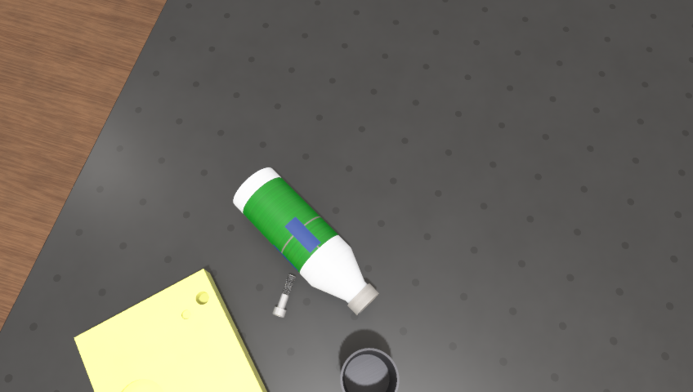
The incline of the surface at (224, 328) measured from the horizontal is 0 degrees.
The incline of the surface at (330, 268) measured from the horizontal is 24 degrees.
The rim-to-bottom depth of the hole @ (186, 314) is 0.003 meters.
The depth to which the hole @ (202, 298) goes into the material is 0.012 meters.
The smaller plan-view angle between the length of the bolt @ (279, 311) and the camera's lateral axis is 73 degrees.
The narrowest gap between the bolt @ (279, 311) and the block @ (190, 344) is 0.038 meters.
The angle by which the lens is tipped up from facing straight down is 19 degrees.
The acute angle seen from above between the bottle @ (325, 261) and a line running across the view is 46 degrees.
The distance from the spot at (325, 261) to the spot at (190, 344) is 0.149 meters.
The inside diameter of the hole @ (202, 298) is 0.013 meters.
